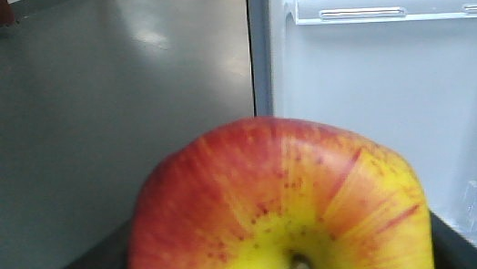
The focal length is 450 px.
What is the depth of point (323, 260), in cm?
8.8
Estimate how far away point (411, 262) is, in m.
0.085
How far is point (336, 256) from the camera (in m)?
0.087
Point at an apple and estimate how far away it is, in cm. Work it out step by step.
Location: (283, 230)
Endpoints: (131, 237), (431, 237)
Size in pixels = 431 - 131 = 300 px
True size ≈ 5.9 cm
Depth = focal length × true size / size in pixels = 450 × 5.9 / 300 = 8.8 cm
